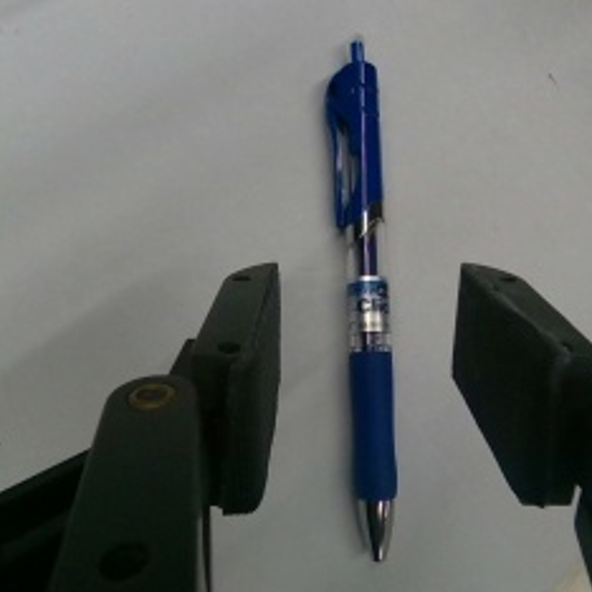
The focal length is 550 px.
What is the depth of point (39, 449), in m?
0.134
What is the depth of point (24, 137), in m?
0.145
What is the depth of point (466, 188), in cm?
18.0
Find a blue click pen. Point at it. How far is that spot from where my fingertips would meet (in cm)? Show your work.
Where the fingertips would meet: at (380, 313), depth ≈ 11.2 cm
Blue click pen: at (352, 97), depth ≈ 16.3 cm
Ahead = object depth - fingertip depth = 16.3 - 11.2 = 5.1 cm
Right of the fingertips ≈ -0.4 cm
Down from the fingertips ≈ -6.3 cm
Straight-line distance = √(ahead² + right² + down²) = √(5.1² + (-0.4)² + (-6.3)²) = 8.1 cm
